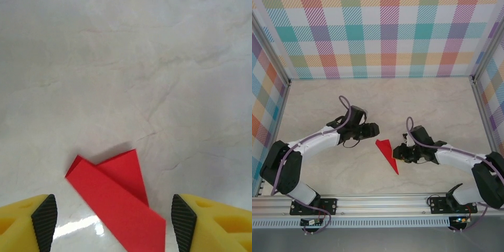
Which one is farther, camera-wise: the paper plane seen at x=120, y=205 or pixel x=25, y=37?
The paper plane seen at x=120, y=205.
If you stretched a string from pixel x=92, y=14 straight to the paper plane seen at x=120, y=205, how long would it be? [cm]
About 18.2 centimeters.
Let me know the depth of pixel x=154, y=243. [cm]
About 22.0 centimeters.
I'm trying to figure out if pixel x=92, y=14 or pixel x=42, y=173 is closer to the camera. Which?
Pixel x=42, y=173.
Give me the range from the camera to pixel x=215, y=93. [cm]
About 30.2 centimeters.
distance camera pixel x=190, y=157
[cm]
About 27.1 centimeters.
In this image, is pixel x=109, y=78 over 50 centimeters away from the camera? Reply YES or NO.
NO.
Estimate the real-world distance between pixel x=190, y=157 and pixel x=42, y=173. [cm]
About 18.5 centimeters.
